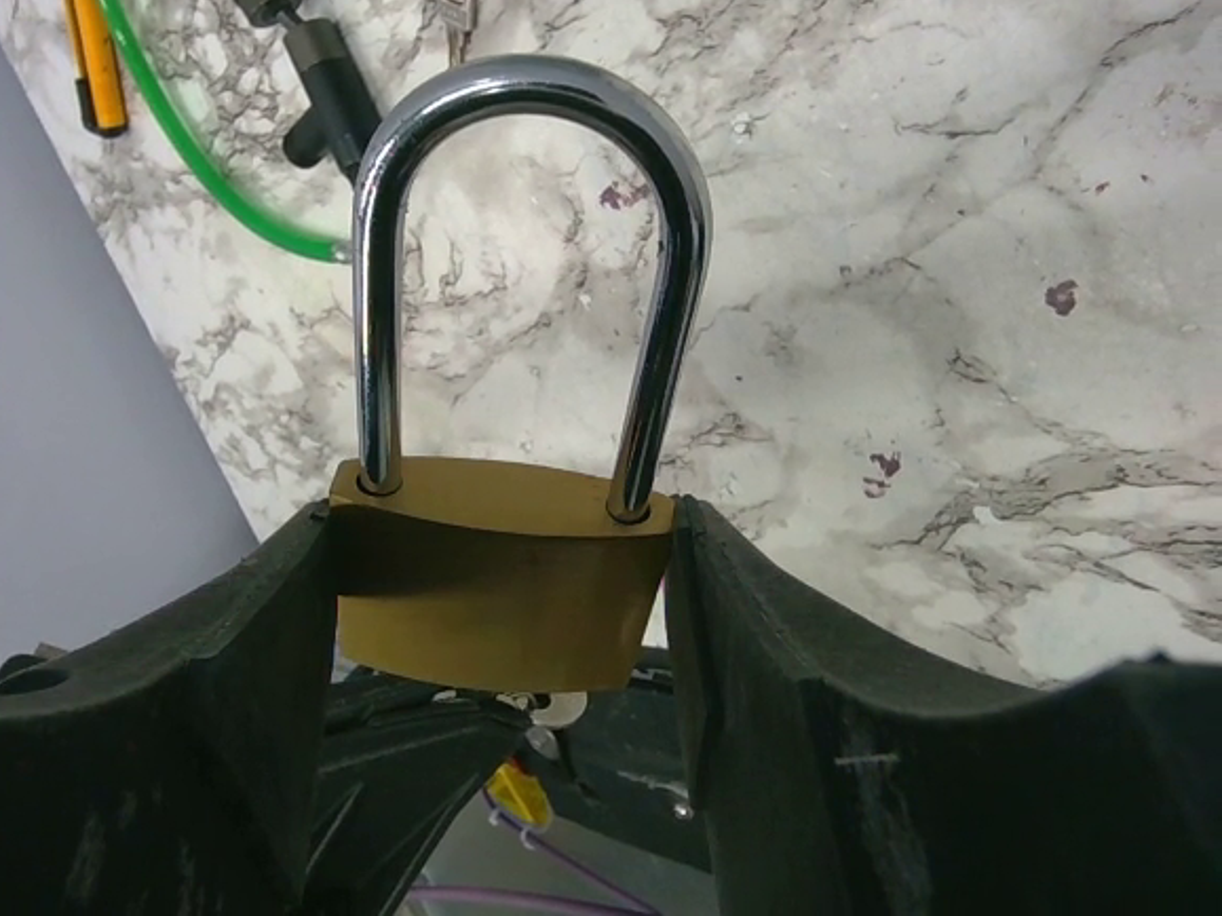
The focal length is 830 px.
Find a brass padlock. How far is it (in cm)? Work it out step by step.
Pixel: (492, 577)
Opposite edges: (358, 360), (673, 386)
Size in pixels = √((673 - 358)² + (386 - 360)²) = 316 px
Physical size ≈ 4.6 cm
Depth = focal length · physical size / size in pixels = 830 · 4.6 / 316 = 12.1 cm
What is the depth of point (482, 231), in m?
0.361
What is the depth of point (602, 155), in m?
0.301
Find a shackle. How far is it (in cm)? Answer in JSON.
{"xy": [520, 83], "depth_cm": 9.8}
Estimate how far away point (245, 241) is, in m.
0.505
